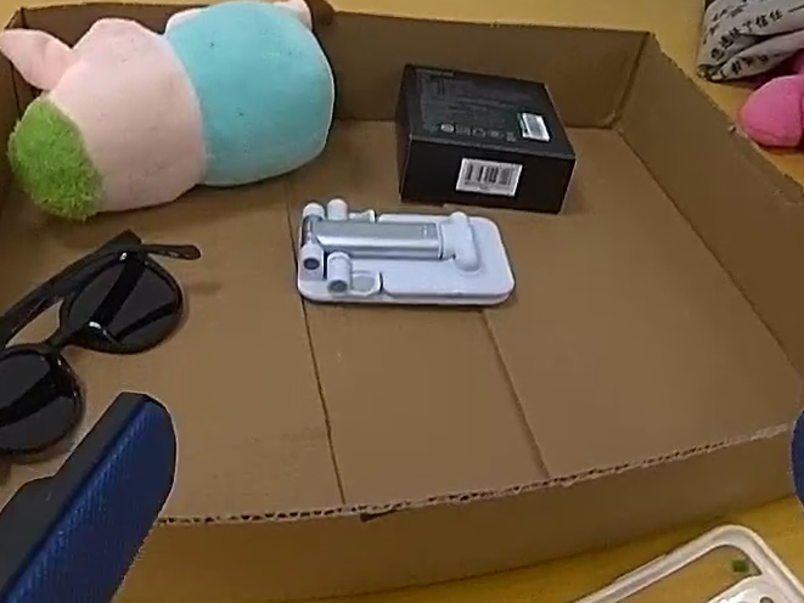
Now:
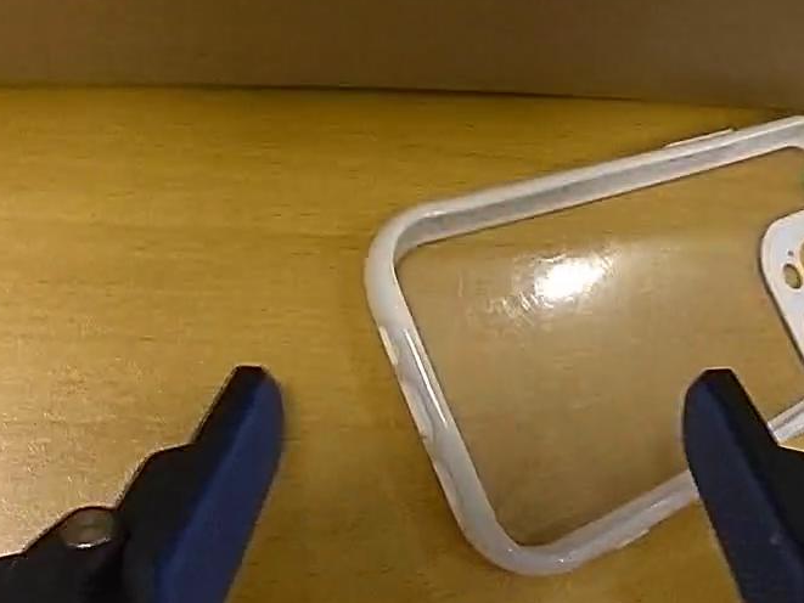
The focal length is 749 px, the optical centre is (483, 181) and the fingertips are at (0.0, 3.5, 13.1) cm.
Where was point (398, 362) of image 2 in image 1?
out of view
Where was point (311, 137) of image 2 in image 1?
out of view
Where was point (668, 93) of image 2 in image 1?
[627, 536]
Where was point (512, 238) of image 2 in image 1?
out of view
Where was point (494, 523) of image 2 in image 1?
out of view
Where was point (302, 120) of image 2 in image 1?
out of view
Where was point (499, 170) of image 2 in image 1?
out of view
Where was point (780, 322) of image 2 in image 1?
out of view
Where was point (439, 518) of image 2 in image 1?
out of view
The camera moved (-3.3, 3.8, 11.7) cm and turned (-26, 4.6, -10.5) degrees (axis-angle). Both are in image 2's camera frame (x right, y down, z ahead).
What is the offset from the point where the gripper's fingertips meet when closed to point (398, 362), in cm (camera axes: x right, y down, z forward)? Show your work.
Same point in image 1: out of view, so can't triangulate
Depth by eye ≈ 13.1 cm
Right of the camera = (x − centre x) × depth / focal length = (398 − 483) × 13.1 / 749 = -1.5 cm
Down from the camera = (y − centre y) × depth / focal length = (362 − 181) × 13.1 / 749 = 3.2 cm
From the fingertips = (right, down, depth) − fingertips = (-1.5, 3.2, 13.1) − (0.0, 3.5, 13.1) = (-1.5, -0.3, 0.0) cm
Would the fingertips close on that exact spot? yes
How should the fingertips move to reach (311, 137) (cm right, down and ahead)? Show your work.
Same point in image 1: out of view, so can't triangulate
Depth by eye ≈ 15.3 cm
Right of the camera = (x − centre x) × depth / focal length = (311 − 483) × 15.3 / 749 = -3.5 cm
Down from the camera = (y − centre y) × depth / focal length = (137 − 181) × 15.3 / 749 = -0.9 cm
From the fingertips = (right, down, depth) − fingertips = (-3.5, -0.9, 15.3) − (0.0, 3.5, 13.1) = (-3.5, -4.4, 2.2) cm
Would the fingertips close on that exact spot? no
